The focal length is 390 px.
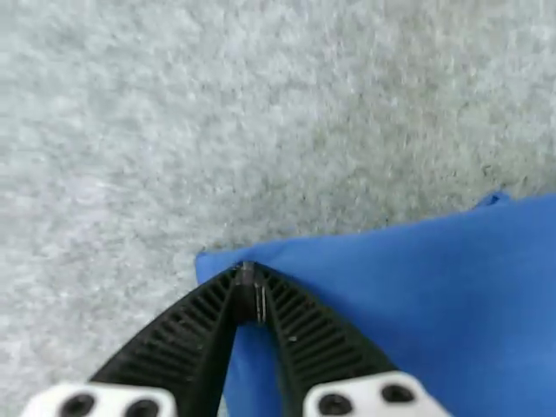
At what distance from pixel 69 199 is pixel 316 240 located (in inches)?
3.07

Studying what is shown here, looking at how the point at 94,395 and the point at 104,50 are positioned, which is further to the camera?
the point at 104,50

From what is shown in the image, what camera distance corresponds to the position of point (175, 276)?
128mm

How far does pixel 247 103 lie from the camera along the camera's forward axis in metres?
0.128

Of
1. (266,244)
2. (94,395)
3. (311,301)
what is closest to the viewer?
(94,395)

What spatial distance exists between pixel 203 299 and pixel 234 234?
0.027 meters

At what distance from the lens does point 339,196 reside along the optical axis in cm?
13.3

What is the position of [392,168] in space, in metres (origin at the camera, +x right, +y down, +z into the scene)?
(0.042, -0.013, 0.135)

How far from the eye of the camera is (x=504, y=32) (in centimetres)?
13.7

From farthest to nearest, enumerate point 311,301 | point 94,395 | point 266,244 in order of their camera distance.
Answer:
point 266,244
point 311,301
point 94,395

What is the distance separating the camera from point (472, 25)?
5.34 inches

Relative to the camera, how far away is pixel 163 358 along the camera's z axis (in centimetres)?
8.7

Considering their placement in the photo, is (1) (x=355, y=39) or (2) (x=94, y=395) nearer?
(2) (x=94, y=395)

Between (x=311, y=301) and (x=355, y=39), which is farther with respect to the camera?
(x=355, y=39)

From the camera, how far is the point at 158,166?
12.5 centimetres

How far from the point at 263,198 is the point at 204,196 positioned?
0.019 m

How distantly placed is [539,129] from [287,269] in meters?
0.102

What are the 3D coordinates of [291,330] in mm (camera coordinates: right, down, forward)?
(5, 30, 96)

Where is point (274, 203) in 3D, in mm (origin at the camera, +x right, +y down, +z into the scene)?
(2, 0, 130)

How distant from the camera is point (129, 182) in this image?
125 mm

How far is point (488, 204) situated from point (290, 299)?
8.1cm

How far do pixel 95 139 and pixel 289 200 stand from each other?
64 millimetres

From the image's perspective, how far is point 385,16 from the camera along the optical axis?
132 mm
